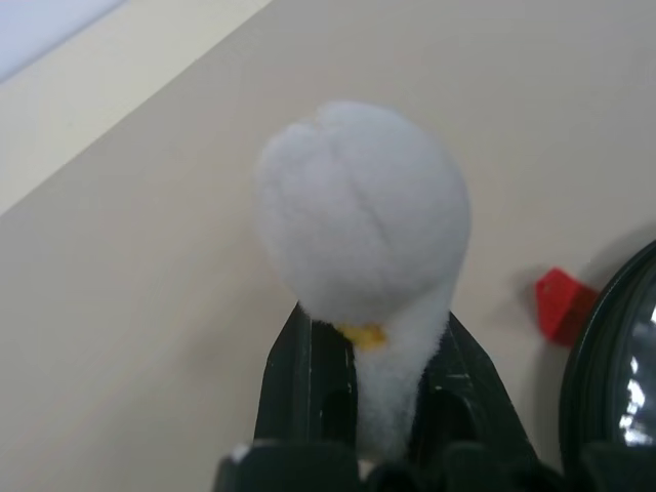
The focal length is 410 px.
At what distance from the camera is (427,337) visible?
6.6cm

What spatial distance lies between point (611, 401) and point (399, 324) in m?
0.108

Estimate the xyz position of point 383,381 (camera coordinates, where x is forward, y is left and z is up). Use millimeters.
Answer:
(64, -9, -21)

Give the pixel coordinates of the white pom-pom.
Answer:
(364, 204)

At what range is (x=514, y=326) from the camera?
0.522ft

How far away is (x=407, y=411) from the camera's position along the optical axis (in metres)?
0.064

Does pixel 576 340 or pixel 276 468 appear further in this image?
pixel 576 340

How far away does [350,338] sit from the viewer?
0.067m

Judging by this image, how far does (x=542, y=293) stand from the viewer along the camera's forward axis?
6.30 inches

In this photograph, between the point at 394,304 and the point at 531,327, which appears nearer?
the point at 394,304

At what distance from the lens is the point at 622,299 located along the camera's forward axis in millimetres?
143

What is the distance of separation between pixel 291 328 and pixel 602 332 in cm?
12.5

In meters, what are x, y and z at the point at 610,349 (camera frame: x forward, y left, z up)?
(0.136, -0.096, -0.034)

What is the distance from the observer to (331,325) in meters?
0.069

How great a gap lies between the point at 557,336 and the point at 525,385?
23 mm

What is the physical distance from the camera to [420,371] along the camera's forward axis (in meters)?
0.064
